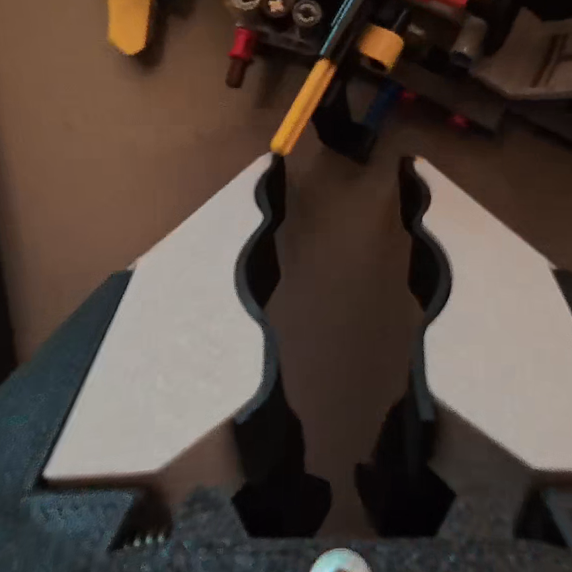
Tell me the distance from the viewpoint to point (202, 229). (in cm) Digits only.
10.7
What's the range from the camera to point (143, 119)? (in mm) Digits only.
159
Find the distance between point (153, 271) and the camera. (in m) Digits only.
0.098
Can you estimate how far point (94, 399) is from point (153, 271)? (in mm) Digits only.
27
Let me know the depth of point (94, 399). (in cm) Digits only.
7.8
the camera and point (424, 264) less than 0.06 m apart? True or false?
false
